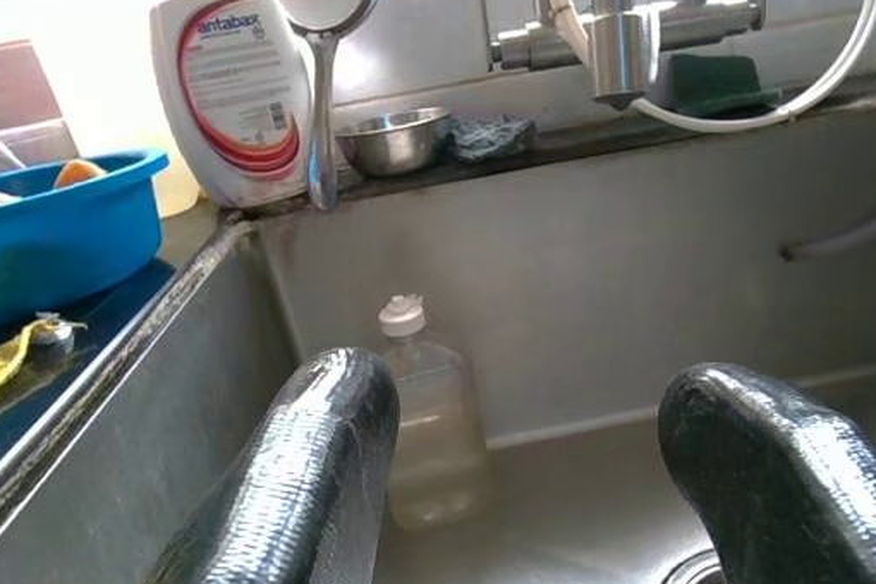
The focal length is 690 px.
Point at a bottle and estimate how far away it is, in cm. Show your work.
Pixel: (229, 62)
Endpoints: (159, 92), (295, 46)
Apparent size = sqrt((295 - 159)^2 + (92 - 46)^2) = 144 px
Actual size ≈ 9.2 cm
Distance from the camera = focal length * actual size / apparent size = 690 * 9.2 / 144 = 44.1 cm
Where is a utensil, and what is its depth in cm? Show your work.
Pixel: (404, 141)
Endpoints: (343, 154), (451, 133)
Apparent size = sqrt((451 - 343)^2 + (154 - 133)^2) = 110 px
Actual size ≈ 7.8 cm
Distance from the camera = focal length * actual size / apparent size = 690 * 7.8 / 110 = 48.9 cm
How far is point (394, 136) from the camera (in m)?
0.467
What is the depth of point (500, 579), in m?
0.463
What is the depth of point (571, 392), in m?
0.572
